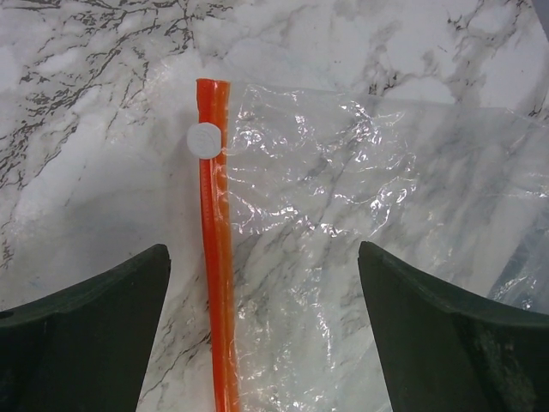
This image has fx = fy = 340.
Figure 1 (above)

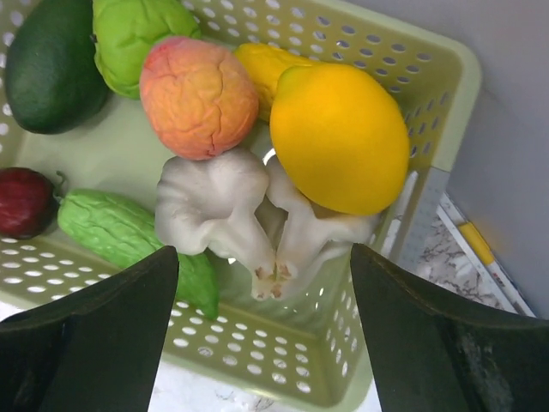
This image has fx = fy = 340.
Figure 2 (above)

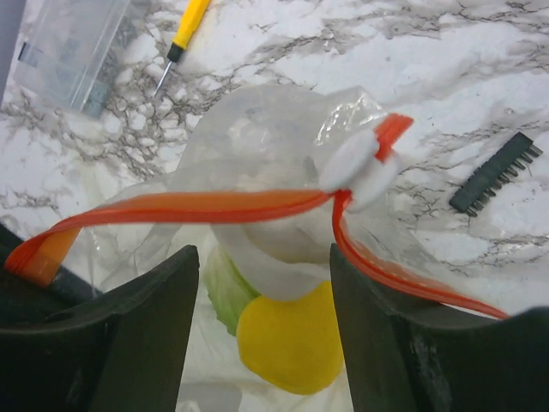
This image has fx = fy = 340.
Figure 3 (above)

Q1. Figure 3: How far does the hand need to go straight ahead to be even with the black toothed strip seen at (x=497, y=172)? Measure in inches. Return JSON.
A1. {"result_in": 4.5}

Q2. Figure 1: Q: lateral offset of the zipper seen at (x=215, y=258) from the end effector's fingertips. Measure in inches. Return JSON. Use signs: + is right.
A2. {"right_in": -1.1}

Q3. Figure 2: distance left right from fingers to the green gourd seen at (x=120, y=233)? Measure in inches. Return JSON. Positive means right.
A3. {"right_in": -3.8}

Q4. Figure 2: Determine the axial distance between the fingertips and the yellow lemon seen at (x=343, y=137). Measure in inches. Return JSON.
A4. {"result_in": 1.7}

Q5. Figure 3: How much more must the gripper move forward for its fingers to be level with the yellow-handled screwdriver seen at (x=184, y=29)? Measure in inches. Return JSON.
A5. {"result_in": 13.0}

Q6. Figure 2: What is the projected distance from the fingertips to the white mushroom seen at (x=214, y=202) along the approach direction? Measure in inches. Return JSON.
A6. {"result_in": 2.2}

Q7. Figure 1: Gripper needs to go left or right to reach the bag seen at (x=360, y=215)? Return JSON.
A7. {"result": "right"}

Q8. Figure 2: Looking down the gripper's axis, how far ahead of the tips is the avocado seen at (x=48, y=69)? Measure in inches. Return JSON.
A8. {"result_in": 4.8}

